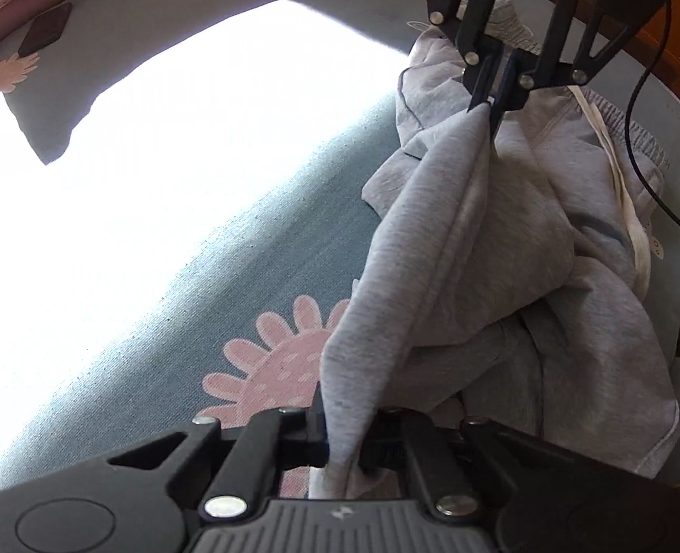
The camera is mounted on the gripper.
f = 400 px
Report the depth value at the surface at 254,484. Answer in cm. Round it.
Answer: 6
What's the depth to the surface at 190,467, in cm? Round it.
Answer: 7
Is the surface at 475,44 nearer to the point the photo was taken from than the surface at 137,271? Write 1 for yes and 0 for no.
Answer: 1
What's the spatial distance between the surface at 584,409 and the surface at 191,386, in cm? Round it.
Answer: 24
